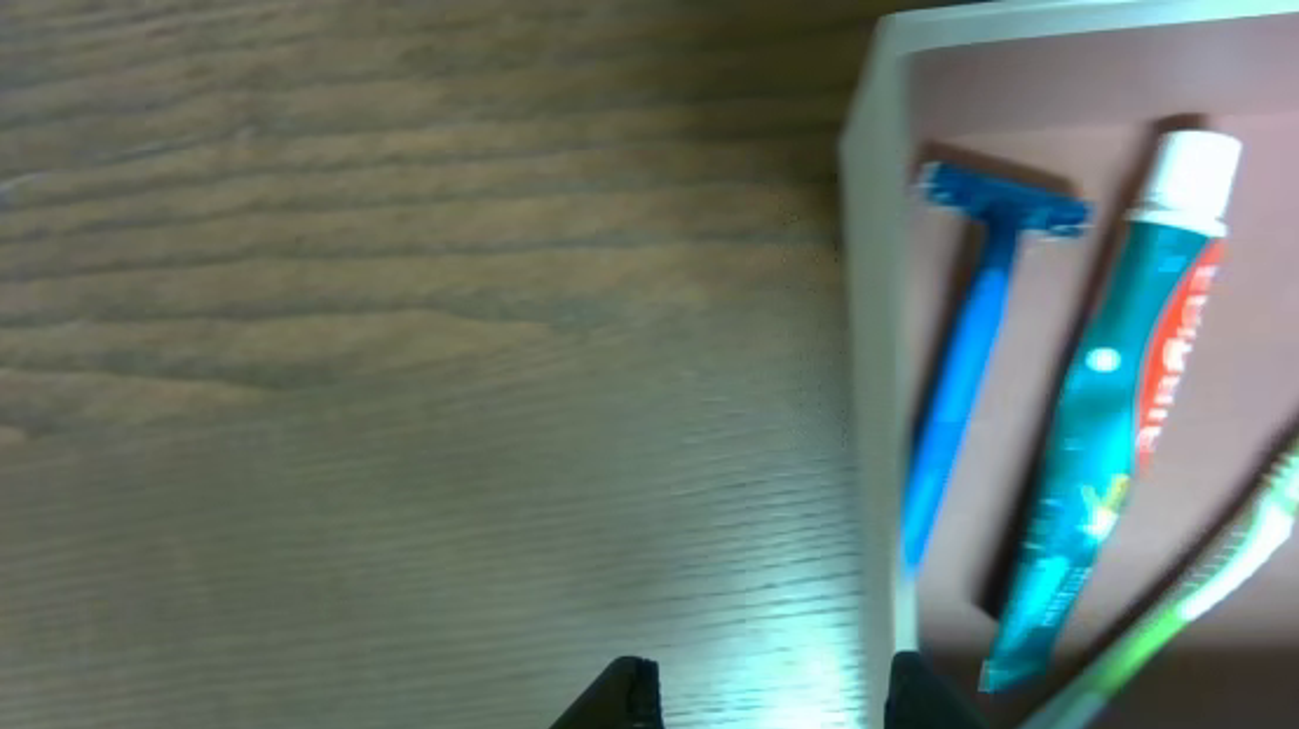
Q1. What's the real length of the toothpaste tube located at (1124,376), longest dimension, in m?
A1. 0.156

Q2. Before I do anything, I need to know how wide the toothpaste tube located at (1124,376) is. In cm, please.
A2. 2.8

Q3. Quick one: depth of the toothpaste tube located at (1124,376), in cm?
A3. 19.4

